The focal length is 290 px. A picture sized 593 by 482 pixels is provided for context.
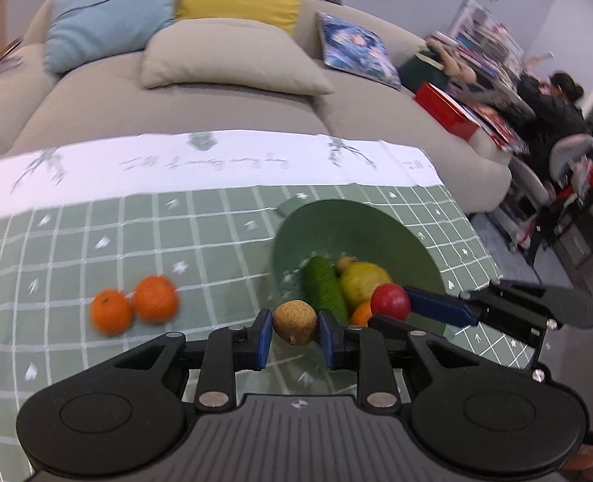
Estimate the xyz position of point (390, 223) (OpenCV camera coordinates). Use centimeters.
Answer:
(11.1, -2.1, 32.6)

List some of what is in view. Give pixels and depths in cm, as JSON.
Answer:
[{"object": "beige sofa", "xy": [183, 103], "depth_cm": 48.9}, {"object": "brown fruit", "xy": [296, 322], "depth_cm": 14.1}]

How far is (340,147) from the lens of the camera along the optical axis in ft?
1.794

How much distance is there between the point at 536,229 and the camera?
4.074 ft

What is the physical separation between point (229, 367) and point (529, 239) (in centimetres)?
186.3

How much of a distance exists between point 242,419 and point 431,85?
1174 millimetres

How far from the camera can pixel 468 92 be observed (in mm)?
1259

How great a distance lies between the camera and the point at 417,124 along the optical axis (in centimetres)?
78.8

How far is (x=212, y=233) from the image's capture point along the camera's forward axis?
33.4cm

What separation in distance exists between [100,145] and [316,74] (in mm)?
505

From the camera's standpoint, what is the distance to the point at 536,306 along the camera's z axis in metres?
0.124

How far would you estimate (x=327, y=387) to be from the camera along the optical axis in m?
0.257

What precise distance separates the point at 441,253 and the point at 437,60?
3.260ft

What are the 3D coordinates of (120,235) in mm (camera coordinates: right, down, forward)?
(-207, -8, 292)

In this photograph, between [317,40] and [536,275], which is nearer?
[317,40]

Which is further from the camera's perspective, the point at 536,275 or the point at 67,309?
the point at 536,275

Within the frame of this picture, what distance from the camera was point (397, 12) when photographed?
1075 mm

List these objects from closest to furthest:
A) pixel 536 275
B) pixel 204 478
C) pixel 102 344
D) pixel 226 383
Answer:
pixel 204 478 → pixel 226 383 → pixel 102 344 → pixel 536 275
